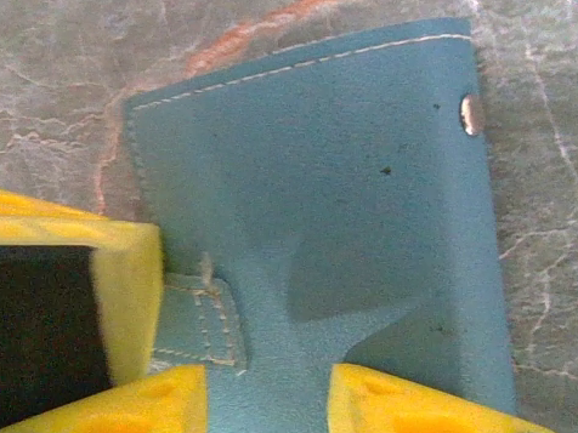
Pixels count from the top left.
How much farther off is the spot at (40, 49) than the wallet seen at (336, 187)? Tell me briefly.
by 61mm

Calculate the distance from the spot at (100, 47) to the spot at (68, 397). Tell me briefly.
Roughly 99mm in a straight line.

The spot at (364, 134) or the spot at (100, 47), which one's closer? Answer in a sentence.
That's the spot at (364, 134).

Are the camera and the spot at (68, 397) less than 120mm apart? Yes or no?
Yes

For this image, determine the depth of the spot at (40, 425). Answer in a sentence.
It's 67mm away.

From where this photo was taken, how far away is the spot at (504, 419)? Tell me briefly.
70mm or so.

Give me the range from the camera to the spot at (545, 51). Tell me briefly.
Around 86mm.

